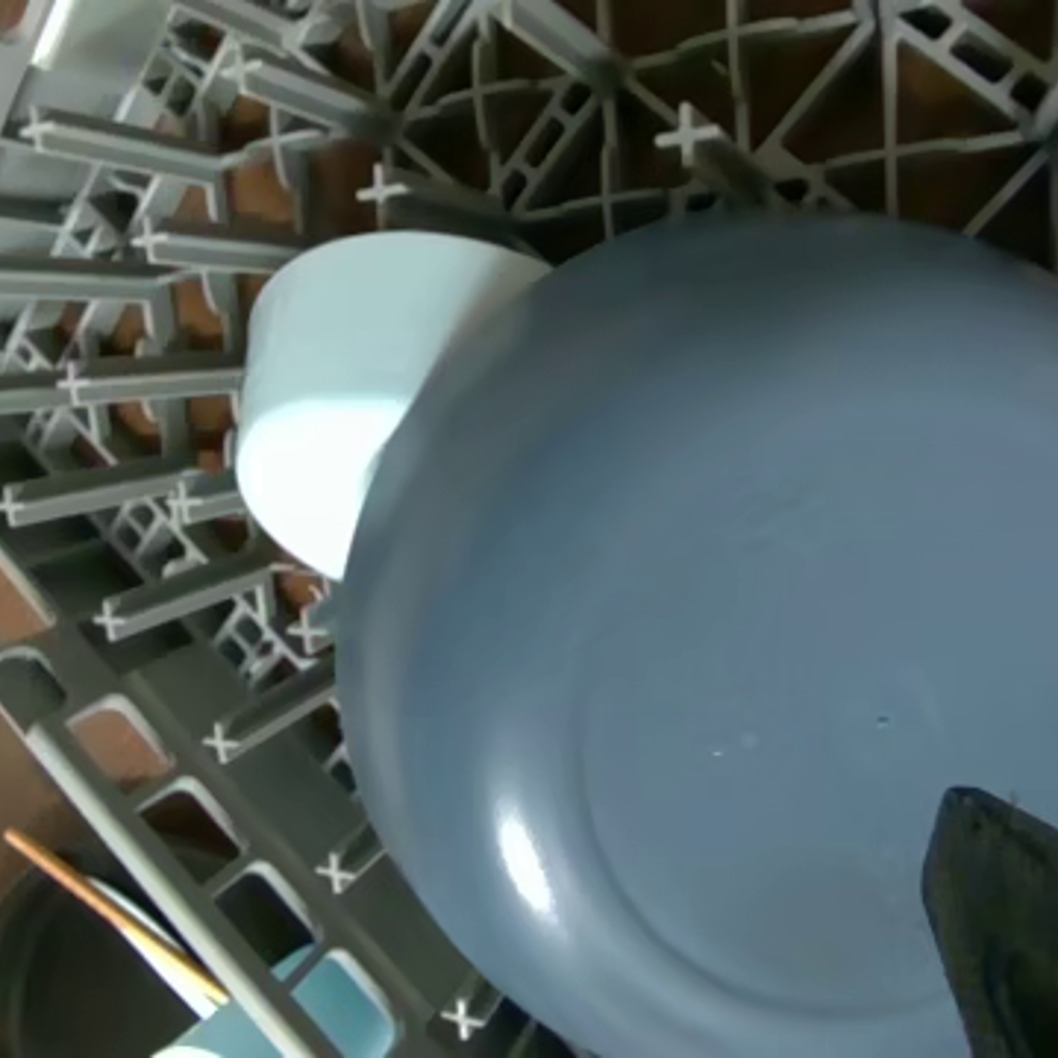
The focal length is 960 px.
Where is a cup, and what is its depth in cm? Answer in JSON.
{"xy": [374, 298], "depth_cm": 21.8}
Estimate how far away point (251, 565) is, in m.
0.361
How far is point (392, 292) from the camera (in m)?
0.217
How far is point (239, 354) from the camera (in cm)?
35.3
